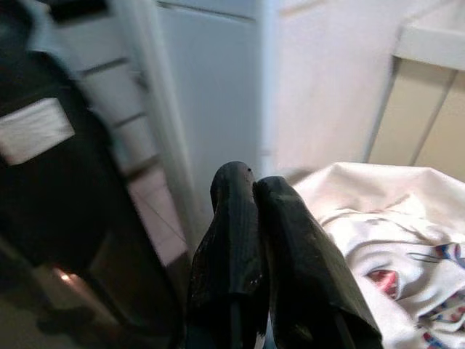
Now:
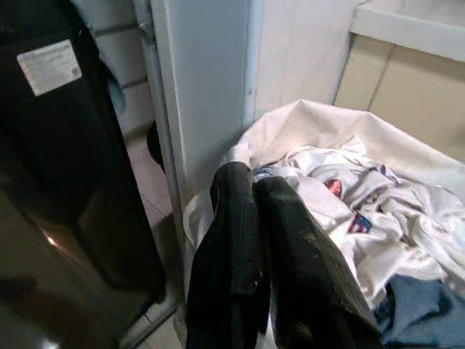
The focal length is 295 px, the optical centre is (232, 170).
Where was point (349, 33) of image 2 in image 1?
[393, 57]
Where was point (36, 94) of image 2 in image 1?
[18, 162]
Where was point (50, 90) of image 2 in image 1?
[35, 155]
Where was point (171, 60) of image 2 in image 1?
[171, 110]
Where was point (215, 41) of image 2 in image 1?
[215, 89]
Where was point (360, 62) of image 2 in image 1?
[407, 92]
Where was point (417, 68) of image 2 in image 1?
out of view
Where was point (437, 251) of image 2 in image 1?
out of view
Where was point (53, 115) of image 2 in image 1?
[42, 180]
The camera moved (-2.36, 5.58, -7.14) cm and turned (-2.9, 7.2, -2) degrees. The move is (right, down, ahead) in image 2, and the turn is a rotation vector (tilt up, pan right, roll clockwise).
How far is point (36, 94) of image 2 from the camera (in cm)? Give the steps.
Same point in image 1: (18, 162)
Lens distortion: small
With the camera's turn undone = (18, 162) rotated by (2.9, -7.2, 2) degrees = (-45, 136)
Shift in x = -45 - 36 = -81 px
Pixels from centre = -45 - 232 = -277 px
Depth = (focal length * move right - pixels from centre * move ahead) / shift = (295 * (-2.36) - (-277) * (-7.14)) / (-81) = (-696.2 - 1977.78) / (-81) = -2673.98 / (-81) = 33.0 cm
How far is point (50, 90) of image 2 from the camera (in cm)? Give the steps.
Same point in image 1: (35, 155)
Lens distortion: small
With the camera's turn undone = (35, 155) rotated by (2.9, -7.2, 2) degrees = (-24, 129)
Shift in x = -24 - 50 = -74 px
Pixels from centre = -24 - 232 = -256 px
Depth = (focal length * move right - pixels from centre * move ahead) / shift = (295 * (-2.36) - (-256) * (-7.14)) / (-74) = (-696.2 - 1827.84) / (-74) = -2524.04 / (-74) = 34.1 cm
